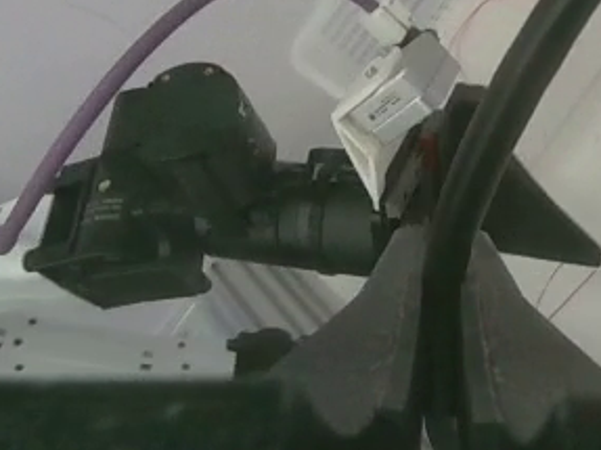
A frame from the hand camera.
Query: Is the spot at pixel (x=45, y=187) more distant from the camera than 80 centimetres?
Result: No.
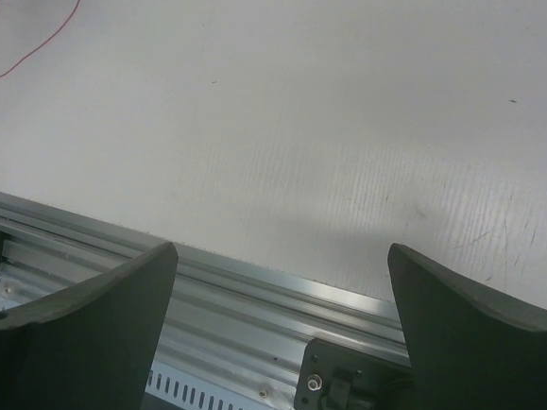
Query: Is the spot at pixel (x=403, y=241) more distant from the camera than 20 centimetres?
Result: Yes.
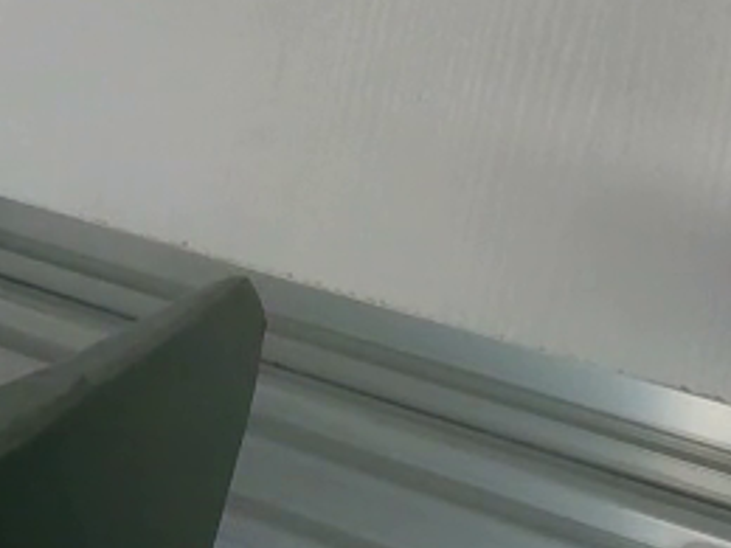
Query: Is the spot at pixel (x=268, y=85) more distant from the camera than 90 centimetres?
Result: No.
